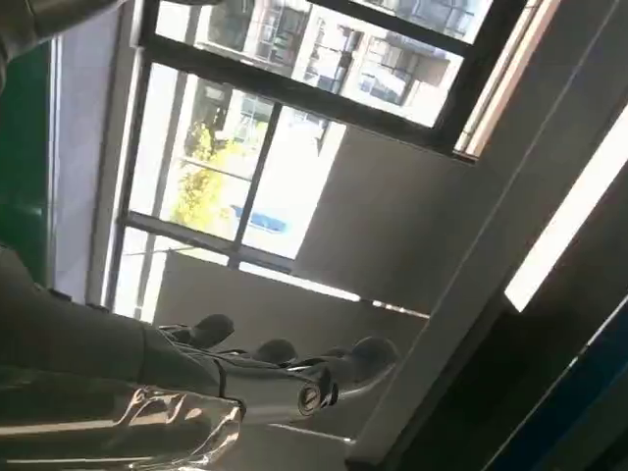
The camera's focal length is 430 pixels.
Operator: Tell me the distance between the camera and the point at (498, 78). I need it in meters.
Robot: 2.44m
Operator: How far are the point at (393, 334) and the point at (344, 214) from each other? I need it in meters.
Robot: 1.00m
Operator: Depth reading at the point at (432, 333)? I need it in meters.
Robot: 3.10m
